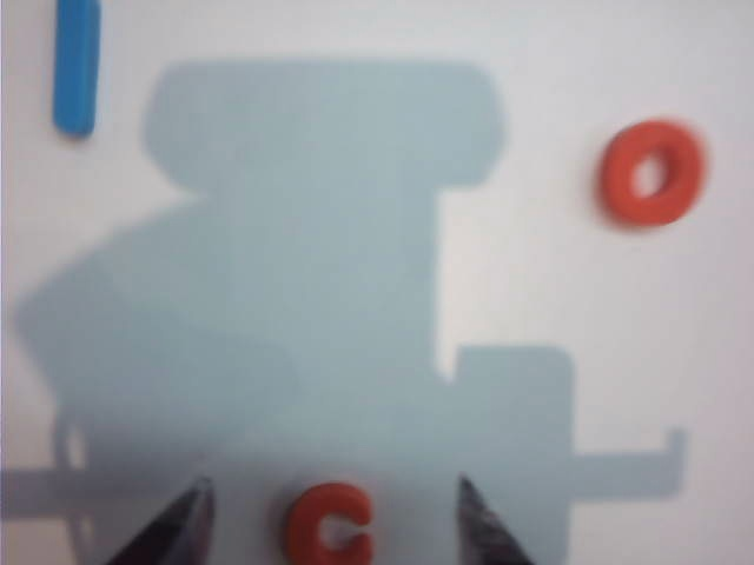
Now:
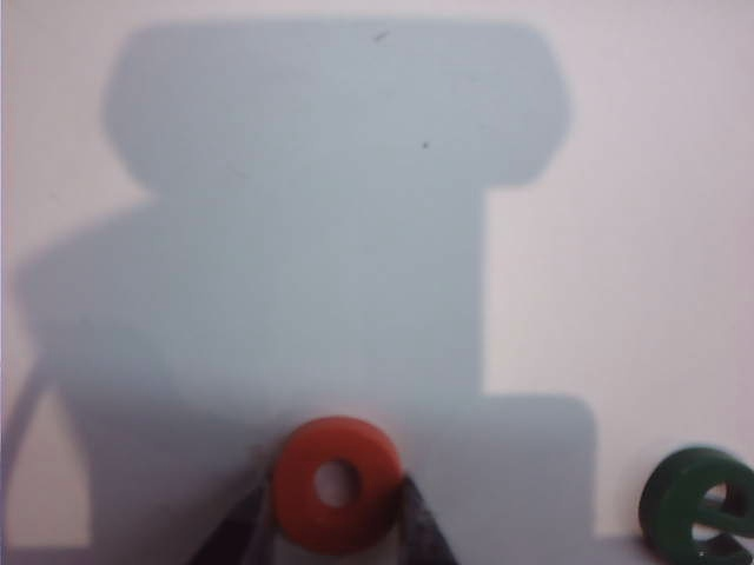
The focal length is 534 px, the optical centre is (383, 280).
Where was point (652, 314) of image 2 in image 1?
out of view
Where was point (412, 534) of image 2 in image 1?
on the gripper
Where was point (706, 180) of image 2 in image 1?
out of view
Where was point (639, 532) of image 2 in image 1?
out of view
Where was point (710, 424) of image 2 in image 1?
out of view
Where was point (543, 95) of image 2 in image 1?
out of view
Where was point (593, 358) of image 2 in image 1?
out of view
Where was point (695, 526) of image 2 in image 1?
out of view
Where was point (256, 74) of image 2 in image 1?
out of view
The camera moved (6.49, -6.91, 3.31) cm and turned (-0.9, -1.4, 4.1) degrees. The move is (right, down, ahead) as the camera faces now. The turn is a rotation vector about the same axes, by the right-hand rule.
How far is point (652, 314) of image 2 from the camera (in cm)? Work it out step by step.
In image 1: out of view, so can't triangulate
Depth by eye ≈ 10.0 cm
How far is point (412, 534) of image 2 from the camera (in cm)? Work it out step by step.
In image 1: it moves with the camera, so can't triangulate
Depth by eye ≈ 8.1 cm
